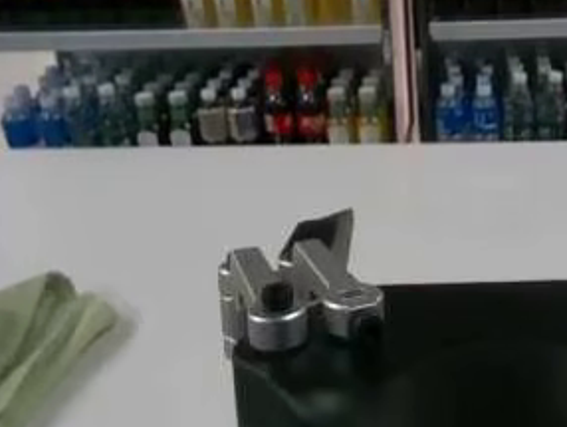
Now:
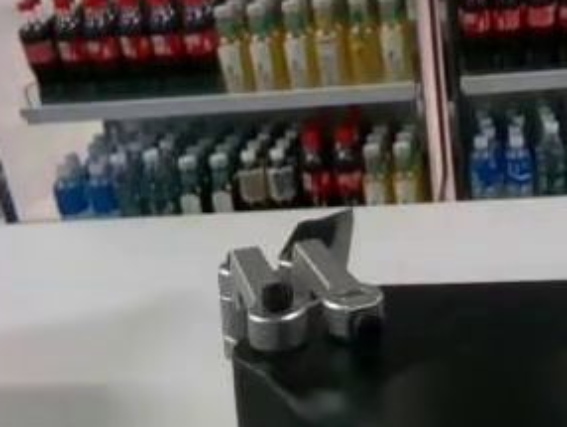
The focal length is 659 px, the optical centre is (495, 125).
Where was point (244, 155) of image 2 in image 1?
[204, 94]
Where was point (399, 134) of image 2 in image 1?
[365, 78]
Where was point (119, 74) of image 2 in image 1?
[72, 3]
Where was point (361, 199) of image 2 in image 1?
[325, 142]
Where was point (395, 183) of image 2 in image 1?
[359, 128]
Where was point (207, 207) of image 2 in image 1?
[164, 145]
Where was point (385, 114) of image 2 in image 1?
[351, 57]
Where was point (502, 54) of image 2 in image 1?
[473, 1]
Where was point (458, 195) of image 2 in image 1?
[424, 142]
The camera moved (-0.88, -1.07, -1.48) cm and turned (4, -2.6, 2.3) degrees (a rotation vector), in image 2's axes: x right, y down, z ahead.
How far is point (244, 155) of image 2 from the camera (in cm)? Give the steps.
In image 1: (204, 94)
Lens distortion: small
Corrected for the turn = (204, 94) rotated by (-4, 2.6, -2.3) degrees = (239, 151)
Parallax in x = 239 - 244 = -5 px, too small to triangulate
Depth by eye: about 152.1 cm
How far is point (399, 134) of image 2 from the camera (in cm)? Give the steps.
In image 1: (365, 78)
Lens distortion: small
Corrected for the turn = (365, 78) rotated by (-4, 2.6, -2.3) degrees = (395, 129)
Parallax in y = 129 - 134 = -5 px, too small to triangulate
Depth by eye: about 158.6 cm
